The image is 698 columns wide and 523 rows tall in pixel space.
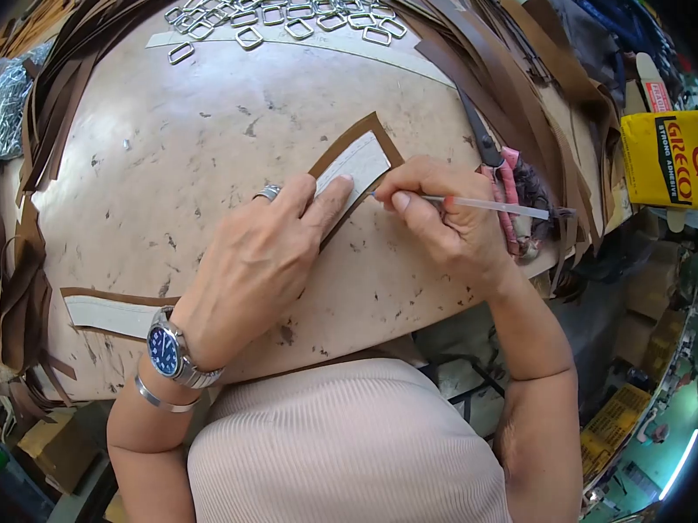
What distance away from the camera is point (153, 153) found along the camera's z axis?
163 mm

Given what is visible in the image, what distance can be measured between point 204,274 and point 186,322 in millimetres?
30

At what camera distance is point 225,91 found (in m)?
0.165

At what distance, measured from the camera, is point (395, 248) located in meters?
0.210

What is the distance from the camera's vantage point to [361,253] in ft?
0.678

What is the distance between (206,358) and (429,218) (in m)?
0.149

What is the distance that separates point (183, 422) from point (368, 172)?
0.811 ft

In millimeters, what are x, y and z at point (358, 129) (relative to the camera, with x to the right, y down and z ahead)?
(8, -101, 187)

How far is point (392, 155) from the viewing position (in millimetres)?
194

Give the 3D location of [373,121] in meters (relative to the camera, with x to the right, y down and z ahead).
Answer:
(0.020, -0.109, 0.188)

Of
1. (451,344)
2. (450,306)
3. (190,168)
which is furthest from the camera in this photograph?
(451,344)

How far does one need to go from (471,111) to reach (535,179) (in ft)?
0.284

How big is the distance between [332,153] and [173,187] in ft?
0.422

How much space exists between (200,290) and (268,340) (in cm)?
8.9

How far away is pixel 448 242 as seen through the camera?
146 millimetres

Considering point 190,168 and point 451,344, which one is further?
point 451,344

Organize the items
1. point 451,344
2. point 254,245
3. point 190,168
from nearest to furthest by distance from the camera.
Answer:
point 254,245
point 190,168
point 451,344

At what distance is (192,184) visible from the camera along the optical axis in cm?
17.5

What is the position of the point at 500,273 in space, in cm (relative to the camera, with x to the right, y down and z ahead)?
(10.4, 0.8, 16.2)

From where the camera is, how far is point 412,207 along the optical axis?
5.94 inches

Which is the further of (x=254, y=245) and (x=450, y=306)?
(x=450, y=306)

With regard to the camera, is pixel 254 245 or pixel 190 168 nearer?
pixel 254 245

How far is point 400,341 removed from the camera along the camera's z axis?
34.3 cm
